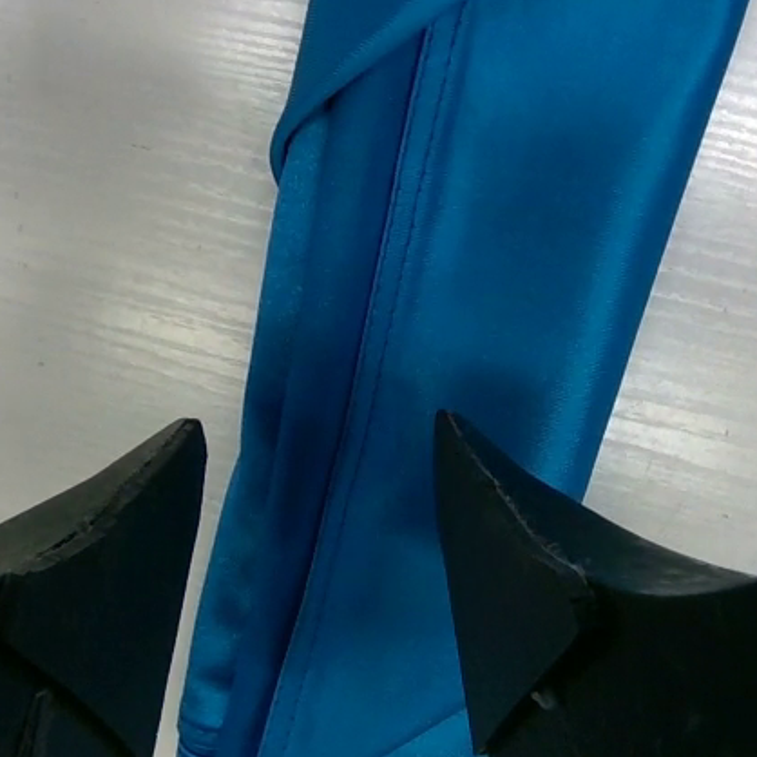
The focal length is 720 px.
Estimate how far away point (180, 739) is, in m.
0.198
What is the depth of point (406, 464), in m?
0.166
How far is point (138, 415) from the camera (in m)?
0.188
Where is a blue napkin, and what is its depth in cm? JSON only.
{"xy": [509, 73], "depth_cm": 14.5}
